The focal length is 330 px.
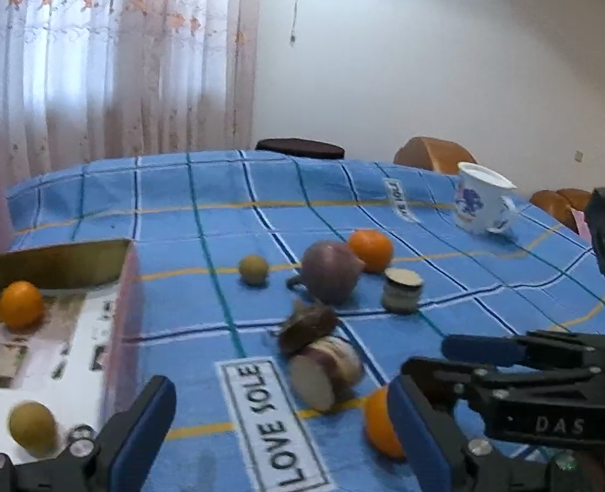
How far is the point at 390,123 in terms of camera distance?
2.416 meters

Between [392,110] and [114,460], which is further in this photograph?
[392,110]

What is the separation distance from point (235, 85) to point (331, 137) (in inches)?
33.38

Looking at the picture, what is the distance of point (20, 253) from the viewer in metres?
0.199

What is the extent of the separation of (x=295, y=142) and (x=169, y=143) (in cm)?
98.2

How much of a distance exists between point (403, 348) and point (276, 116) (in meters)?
2.574

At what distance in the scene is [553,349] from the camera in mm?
151

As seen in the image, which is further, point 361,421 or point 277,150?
point 277,150

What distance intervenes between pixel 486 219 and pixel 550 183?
2647 mm

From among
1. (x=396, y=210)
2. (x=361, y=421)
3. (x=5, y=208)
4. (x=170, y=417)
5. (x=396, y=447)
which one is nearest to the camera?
(x=170, y=417)

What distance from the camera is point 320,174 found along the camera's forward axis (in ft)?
1.592

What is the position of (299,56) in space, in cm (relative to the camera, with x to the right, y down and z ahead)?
(-0.1, -151.2, 231.3)

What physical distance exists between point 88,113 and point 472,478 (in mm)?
1419

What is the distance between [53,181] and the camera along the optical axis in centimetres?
37.1

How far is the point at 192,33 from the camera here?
1520 millimetres

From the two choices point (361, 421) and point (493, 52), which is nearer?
point (361, 421)

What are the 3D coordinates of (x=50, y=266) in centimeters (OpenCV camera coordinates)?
(-20.5, 0.9, 21.3)

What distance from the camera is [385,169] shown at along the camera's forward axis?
53.6 centimetres

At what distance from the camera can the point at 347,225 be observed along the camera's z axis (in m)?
0.421

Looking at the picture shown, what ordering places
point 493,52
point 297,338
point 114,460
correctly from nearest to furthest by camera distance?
1. point 114,460
2. point 297,338
3. point 493,52

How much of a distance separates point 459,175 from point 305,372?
1.473ft

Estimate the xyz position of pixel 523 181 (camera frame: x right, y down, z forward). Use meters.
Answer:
(1.863, -0.615, 2.320)

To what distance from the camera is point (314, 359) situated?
0.533 ft
